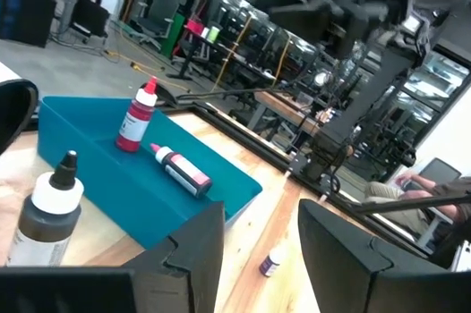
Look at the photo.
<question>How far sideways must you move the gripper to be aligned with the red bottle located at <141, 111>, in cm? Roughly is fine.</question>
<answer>left: 15 cm</answer>
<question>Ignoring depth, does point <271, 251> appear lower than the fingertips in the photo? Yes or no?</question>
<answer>yes</answer>
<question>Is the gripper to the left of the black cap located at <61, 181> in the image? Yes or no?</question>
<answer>no</answer>
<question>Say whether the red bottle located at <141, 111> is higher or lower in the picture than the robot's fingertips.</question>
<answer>higher</answer>
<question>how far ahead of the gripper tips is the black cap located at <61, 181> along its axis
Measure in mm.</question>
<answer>approximately 67 mm</answer>
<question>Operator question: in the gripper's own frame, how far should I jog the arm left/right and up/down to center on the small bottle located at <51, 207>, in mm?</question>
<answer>left: 126 mm, then down: 31 mm</answer>
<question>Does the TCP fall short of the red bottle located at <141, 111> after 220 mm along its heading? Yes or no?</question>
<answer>yes</answer>
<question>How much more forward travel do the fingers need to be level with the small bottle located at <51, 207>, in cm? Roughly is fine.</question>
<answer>approximately 6 cm</answer>
